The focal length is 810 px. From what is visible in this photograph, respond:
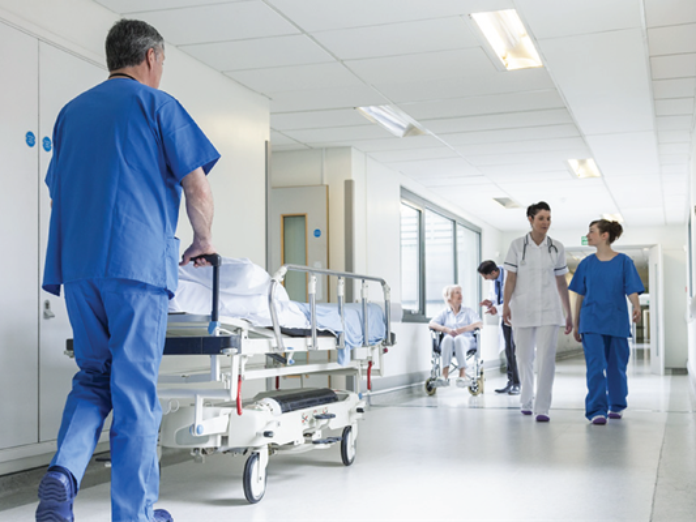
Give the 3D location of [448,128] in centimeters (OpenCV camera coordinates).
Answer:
(88, -116, 709)

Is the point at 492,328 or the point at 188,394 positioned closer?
the point at 188,394

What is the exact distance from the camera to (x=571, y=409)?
271 inches

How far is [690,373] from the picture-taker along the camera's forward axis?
9364 millimetres

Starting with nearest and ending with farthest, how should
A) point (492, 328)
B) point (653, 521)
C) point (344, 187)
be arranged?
point (653, 521) < point (344, 187) < point (492, 328)

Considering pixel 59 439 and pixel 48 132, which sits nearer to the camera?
pixel 59 439

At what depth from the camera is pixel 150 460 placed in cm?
227

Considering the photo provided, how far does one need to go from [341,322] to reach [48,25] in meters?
1.98

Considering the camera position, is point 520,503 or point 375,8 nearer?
point 520,503

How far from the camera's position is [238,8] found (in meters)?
4.31

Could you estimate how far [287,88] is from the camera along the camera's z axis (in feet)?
19.1

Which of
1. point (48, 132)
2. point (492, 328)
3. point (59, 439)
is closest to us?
point (59, 439)

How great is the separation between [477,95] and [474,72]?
59cm

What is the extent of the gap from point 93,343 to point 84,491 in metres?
1.59

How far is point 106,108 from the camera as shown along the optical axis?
2.38 meters

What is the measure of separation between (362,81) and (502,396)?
13.6 ft

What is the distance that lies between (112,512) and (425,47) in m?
3.57

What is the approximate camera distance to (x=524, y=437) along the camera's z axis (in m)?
5.01

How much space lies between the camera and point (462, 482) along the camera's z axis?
11.8 ft

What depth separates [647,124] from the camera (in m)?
6.69

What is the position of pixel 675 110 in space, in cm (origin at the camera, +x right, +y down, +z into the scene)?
(262, -120, 647)

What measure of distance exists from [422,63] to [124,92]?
3.20m

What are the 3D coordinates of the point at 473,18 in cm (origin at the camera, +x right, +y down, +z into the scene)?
(70, -135, 452)
